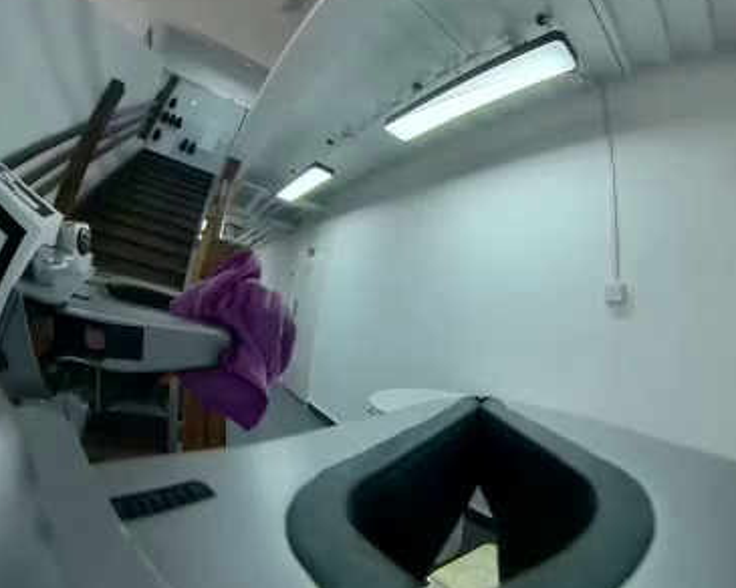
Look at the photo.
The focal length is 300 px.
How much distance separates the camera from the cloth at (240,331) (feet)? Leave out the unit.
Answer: 0.7
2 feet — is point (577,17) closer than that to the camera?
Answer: No.
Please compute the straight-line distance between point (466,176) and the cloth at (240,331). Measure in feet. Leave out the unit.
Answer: 6.6
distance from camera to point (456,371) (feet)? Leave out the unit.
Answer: 5.6
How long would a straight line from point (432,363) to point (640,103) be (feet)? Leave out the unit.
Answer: 6.2
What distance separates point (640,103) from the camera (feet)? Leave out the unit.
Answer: 3.0
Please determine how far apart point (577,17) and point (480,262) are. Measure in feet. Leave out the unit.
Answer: 4.6
